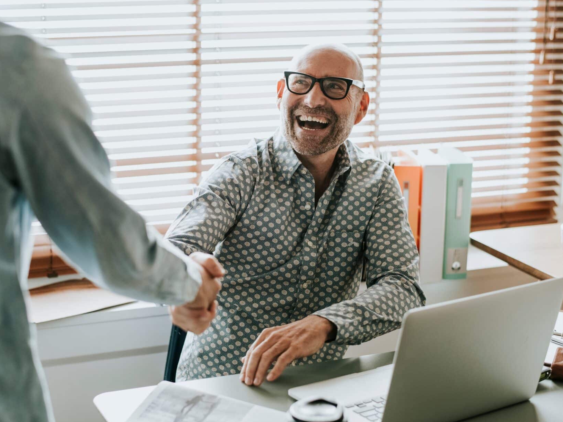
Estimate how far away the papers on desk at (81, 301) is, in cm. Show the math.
Opposite edges: (32, 321), (134, 299)
Real size ≈ 32.7 cm
Size in pixels = √((134 − 32)² + (321 − 299)²) = 104 px
Focal length ≈ 680 px
Distance = focal length × real size ÷ size in pixels = 680 × 32.7 ÷ 104 = 213.8 cm
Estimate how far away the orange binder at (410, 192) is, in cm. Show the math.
Opposite edges: (394, 159), (419, 248)
Real size ≈ 31.5 cm
Size in pixels = √((419 − 394)² + (248 − 159)²) = 92 px
Distance = focal length × real size ÷ size in pixels = 680 × 31.5 ÷ 92 = 232.8 cm
